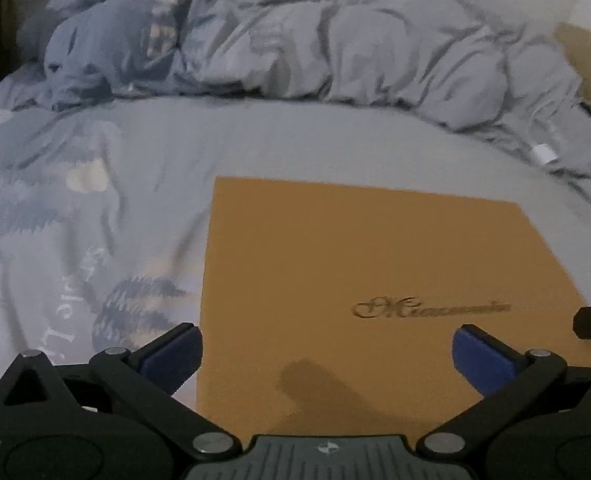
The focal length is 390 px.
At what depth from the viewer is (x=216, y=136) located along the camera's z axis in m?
0.625

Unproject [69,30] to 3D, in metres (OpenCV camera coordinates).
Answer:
(-0.561, -0.498, 0.726)

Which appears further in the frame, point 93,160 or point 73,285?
point 93,160

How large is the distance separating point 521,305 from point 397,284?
96 millimetres

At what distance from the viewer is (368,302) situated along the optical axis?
22.8 centimetres

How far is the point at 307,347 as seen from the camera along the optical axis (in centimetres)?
20.0

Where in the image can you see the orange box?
[371, 292]

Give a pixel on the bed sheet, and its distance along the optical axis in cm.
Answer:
(58,203), 43.5 cm

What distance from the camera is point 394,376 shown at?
0.191 metres

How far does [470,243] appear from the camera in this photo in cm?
28.7

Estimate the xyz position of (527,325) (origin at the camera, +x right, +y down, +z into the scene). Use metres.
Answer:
(0.156, 0.059, 0.227)

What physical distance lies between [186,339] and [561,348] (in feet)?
0.779

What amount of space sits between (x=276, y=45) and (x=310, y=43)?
3.37 inches

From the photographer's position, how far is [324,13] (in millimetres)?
828

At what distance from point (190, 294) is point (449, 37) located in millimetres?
892

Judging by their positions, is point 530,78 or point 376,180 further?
point 530,78

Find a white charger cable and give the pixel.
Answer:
(547, 151)

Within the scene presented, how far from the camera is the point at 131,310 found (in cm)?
32.7

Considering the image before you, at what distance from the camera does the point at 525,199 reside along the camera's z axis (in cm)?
62.9

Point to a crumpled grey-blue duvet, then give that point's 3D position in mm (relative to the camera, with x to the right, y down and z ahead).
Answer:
(320, 47), at (49, -429, 796)

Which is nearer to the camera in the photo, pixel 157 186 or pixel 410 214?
pixel 410 214
